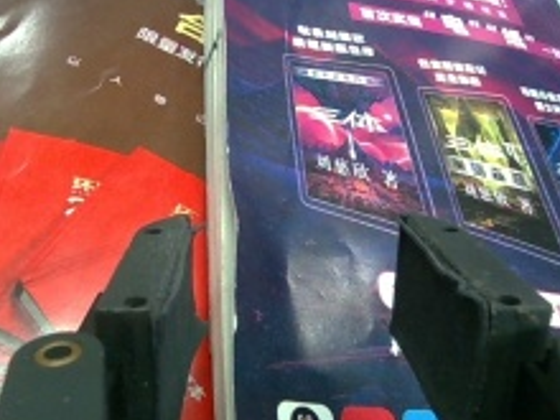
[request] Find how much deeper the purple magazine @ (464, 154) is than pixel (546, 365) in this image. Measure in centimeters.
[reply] 10.7
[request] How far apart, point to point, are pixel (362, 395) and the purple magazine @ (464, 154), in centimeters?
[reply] 9.3
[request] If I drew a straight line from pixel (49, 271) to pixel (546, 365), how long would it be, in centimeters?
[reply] 9.4
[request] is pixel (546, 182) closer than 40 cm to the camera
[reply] Yes.
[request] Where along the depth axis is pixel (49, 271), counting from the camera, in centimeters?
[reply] 11.5
